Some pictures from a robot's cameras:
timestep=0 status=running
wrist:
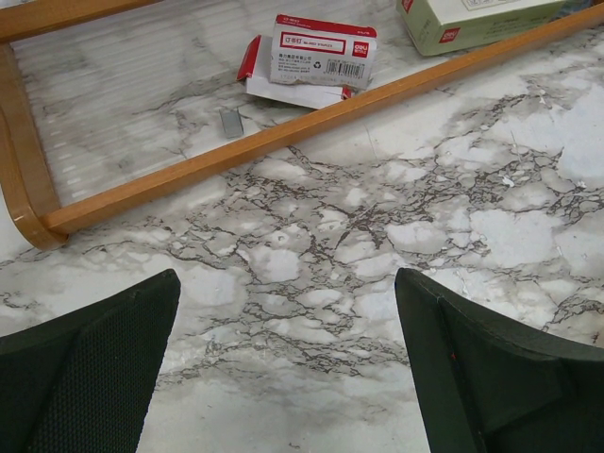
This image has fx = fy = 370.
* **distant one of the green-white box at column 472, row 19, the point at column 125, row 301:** The green-white box at column 472, row 19.
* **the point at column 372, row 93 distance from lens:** 245 millimetres.
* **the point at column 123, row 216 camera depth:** 236 millimetres.
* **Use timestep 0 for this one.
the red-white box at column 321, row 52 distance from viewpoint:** 241 millimetres.
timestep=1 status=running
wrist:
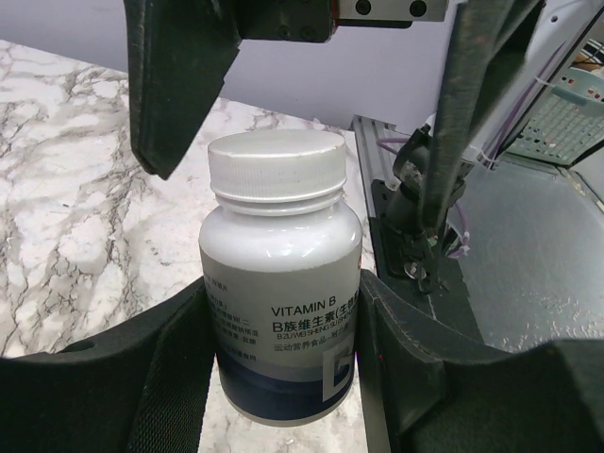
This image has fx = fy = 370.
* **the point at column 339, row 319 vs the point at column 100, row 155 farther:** The point at column 100, row 155.
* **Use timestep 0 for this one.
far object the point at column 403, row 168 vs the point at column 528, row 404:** The point at column 403, row 168.
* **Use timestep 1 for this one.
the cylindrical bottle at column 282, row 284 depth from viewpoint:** 96 millimetres.
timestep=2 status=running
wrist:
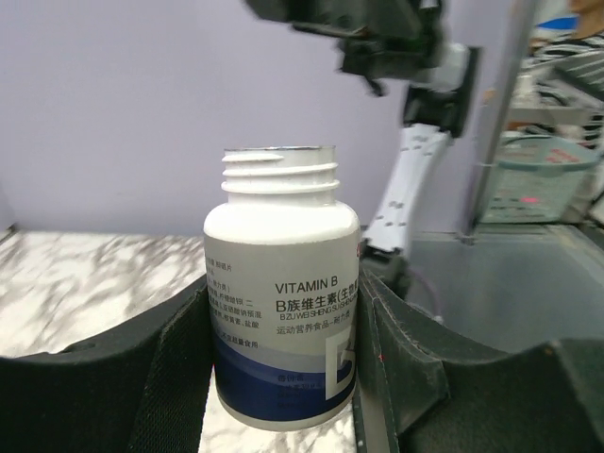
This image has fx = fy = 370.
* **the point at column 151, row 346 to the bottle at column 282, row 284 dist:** 36 millimetres.
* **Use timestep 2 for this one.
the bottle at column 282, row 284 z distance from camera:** 100 millimetres.
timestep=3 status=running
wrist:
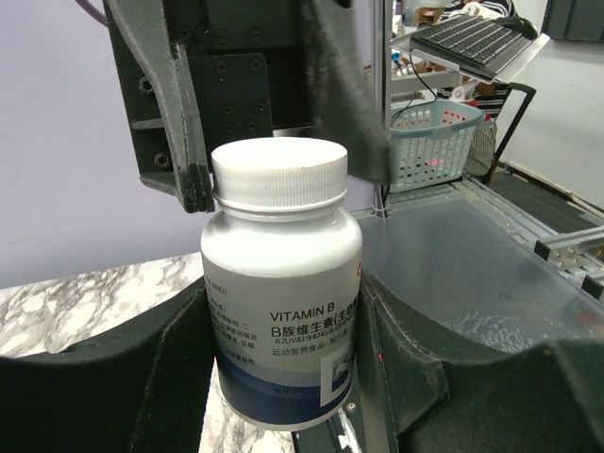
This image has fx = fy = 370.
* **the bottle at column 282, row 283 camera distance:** 95 millimetres.
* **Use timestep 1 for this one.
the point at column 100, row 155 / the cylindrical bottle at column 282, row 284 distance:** 478 millimetres.
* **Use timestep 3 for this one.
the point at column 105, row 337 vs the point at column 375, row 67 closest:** The point at column 105, row 337.
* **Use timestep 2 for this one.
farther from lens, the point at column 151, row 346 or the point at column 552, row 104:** The point at column 552, row 104.
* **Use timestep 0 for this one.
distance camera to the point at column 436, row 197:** 253 millimetres.
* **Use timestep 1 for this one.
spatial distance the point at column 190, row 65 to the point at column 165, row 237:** 324 millimetres.
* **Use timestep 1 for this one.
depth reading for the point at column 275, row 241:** 95 millimetres.
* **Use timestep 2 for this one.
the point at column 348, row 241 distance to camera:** 107 millimetres.
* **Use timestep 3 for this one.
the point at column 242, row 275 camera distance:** 95 millimetres.
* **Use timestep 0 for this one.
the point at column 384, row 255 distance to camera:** 236 millimetres.
